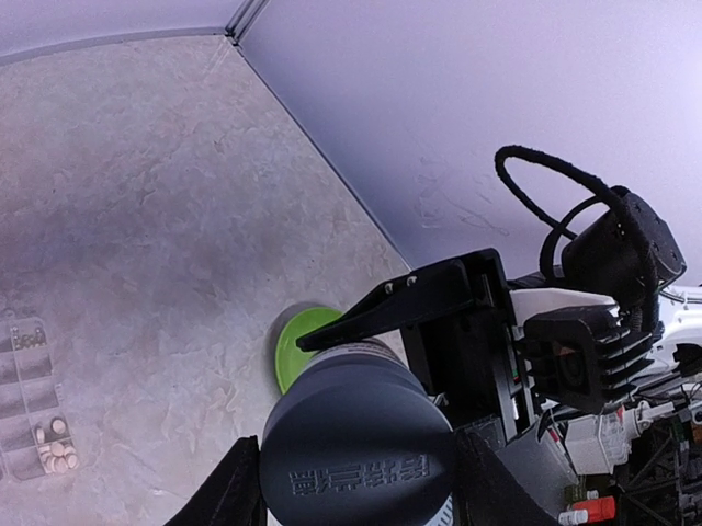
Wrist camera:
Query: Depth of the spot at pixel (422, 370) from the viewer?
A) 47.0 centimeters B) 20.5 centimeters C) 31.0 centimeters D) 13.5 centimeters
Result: B
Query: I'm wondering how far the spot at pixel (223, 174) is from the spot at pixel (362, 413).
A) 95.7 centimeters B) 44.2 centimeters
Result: B
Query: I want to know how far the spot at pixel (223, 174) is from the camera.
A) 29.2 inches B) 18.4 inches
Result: B
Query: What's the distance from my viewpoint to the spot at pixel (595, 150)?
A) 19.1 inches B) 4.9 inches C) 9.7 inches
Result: A
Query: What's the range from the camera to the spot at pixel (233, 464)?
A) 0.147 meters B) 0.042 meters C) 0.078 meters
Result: C
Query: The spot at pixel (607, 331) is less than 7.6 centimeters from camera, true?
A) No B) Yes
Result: A
